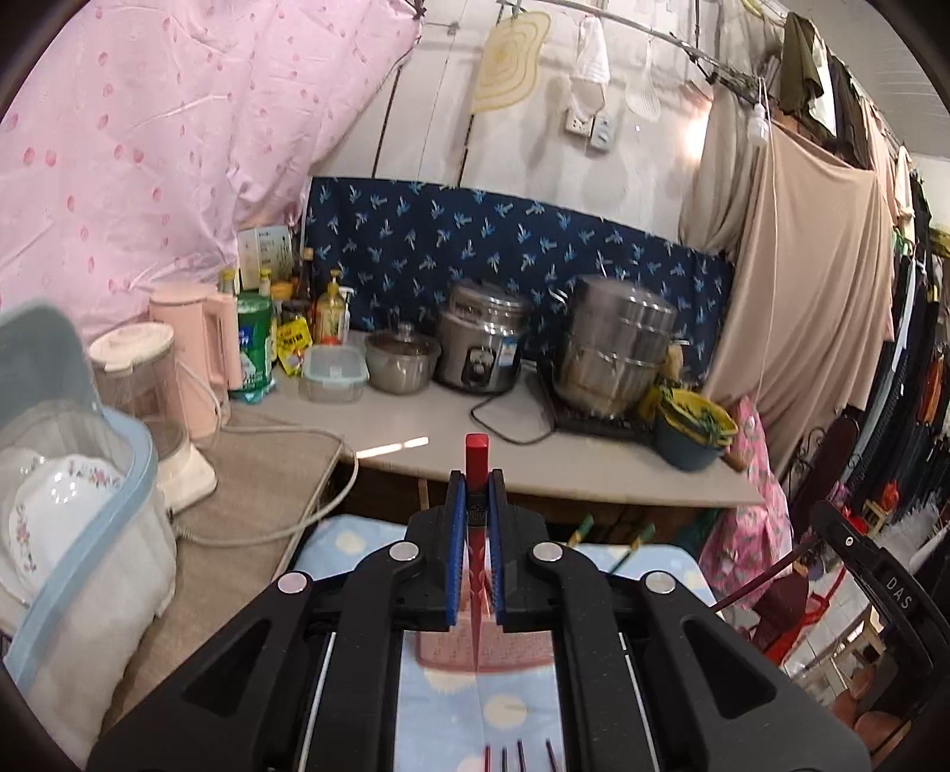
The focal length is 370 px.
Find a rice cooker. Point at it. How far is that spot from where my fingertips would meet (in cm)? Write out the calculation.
Where the fingertips would meet: pixel (475, 480), depth ≈ 13.1 cm
Rice cooker: pixel (483, 322), depth ≈ 85.9 cm
Ahead = object depth − fingertip depth = 85.9 − 13.1 = 72.8 cm
Right of the fingertips ≈ 1.7 cm
Down from the fingertips ≈ -18.3 cm
Total distance = √(ahead² + right² + down²) = √(72.8² + 1.7² + (-18.3)²) = 75.1 cm
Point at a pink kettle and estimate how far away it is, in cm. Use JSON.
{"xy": [202, 315], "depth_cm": 43.8}
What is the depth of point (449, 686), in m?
0.32
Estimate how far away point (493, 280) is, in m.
1.09
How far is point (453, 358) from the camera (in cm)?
89.9
